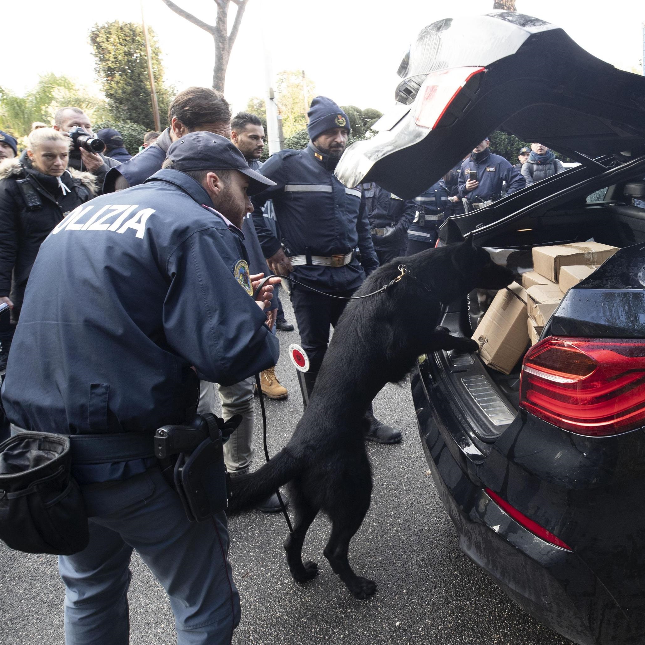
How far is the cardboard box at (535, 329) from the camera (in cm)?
234.4
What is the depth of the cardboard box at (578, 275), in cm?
225.0
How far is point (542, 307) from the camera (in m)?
2.307
